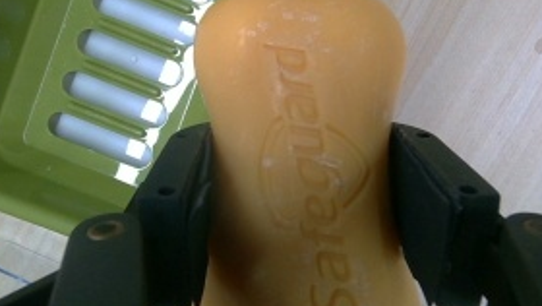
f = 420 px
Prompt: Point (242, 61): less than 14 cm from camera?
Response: Yes.

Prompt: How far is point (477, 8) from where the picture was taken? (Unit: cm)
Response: 17.6

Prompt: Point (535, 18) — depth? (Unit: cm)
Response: 17.8

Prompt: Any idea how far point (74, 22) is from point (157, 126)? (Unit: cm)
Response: 5.1

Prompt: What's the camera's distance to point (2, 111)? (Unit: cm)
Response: 15.4

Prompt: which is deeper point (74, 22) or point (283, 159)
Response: point (74, 22)

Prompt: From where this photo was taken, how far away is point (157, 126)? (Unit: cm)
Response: 17.0

